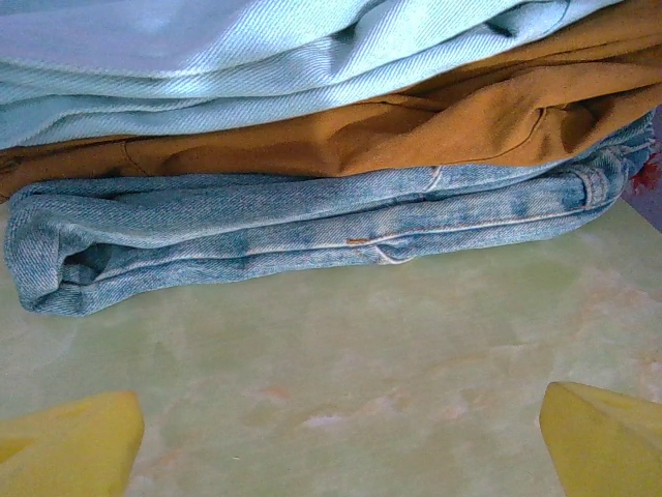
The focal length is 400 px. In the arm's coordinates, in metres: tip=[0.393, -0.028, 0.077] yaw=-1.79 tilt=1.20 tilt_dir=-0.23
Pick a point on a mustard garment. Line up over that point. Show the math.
Mustard garment: pixel (341, 140)
Where the gripper would land: (340, 483)
Offset right in the picture ≈ 0.003 m
Offset up in the picture ≈ 0.128 m
Picture right, in the arm's axes = (cos(yaw), sin(yaw)) = (cos(-1.79), sin(-1.79)) = (-0.217, -0.976)
Picture up, in the arm's axes = (-sin(yaw), cos(yaw)) = (0.976, -0.217)
Move = offset right * picture right + offset up * picture up = 0.003 * (-0.217, -0.976) + 0.128 * (0.976, -0.217) = (0.124, -0.031) m
Target = tip + move = (0.393, -0.028) + (0.124, -0.031) = (0.517, -0.059) m
Length of the move = sqrt(0.124^2 + (-0.031)^2) = 0.128 m
Lined up to begin with (within 0.02 m)? 0.128 >= 0.02, so no
